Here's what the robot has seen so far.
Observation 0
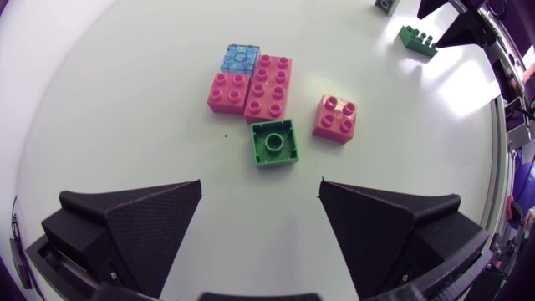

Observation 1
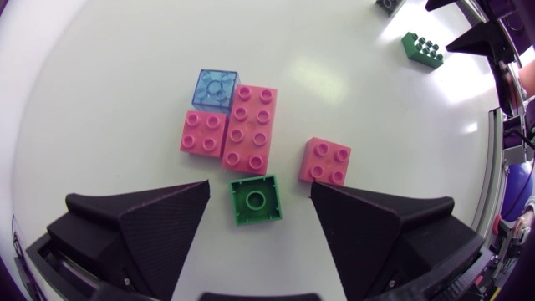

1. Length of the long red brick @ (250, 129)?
62 millimeters
